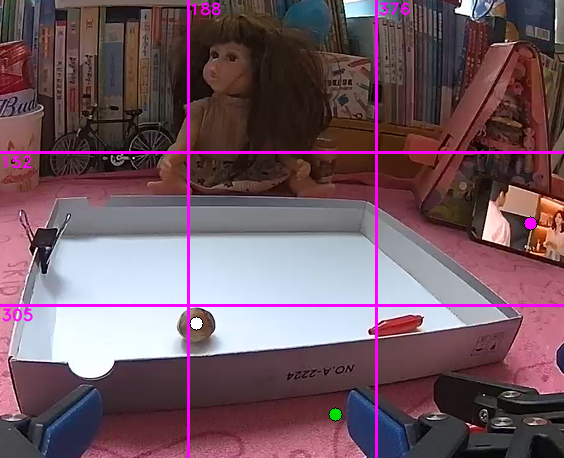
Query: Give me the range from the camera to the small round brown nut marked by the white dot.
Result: about 24.4 centimeters
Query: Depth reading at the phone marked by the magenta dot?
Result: about 49.1 centimeters
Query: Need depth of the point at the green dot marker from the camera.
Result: about 21.4 centimeters
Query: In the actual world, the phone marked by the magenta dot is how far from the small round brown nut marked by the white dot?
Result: about 42.9 centimeters
